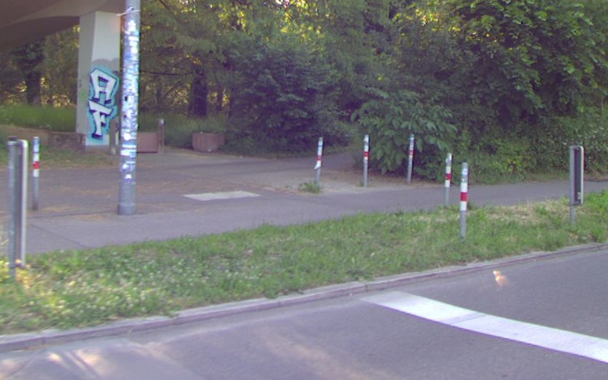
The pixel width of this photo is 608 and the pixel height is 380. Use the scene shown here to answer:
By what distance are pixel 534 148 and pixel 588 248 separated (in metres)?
8.23

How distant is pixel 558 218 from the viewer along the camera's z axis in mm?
10400

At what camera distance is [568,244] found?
9299mm

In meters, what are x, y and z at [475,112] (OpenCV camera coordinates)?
(3.88, -1.62, 16.64)

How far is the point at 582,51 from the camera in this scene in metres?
16.9

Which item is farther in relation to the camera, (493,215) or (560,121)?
(560,121)

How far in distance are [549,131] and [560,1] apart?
2966 mm

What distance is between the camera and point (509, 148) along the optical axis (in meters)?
16.9

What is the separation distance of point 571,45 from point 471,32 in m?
3.04

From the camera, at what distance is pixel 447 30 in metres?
16.5

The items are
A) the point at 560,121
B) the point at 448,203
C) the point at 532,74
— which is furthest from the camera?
the point at 532,74

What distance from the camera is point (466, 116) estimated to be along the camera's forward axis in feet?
62.6

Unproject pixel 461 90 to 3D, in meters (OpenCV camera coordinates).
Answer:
(3.60, -2.09, 16.68)

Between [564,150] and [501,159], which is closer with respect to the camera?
[501,159]

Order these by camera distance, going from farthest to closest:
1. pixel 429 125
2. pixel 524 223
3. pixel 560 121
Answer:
pixel 560 121, pixel 429 125, pixel 524 223

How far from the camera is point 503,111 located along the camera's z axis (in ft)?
58.9

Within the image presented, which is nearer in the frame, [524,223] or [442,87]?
[524,223]

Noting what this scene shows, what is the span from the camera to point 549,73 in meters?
17.1

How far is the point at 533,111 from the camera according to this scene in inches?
698

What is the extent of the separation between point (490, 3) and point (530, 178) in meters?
3.86

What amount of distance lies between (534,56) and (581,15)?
5.19 ft

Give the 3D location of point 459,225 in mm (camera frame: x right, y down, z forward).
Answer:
(1970, 394, 9384)

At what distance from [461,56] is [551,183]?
3.28 meters
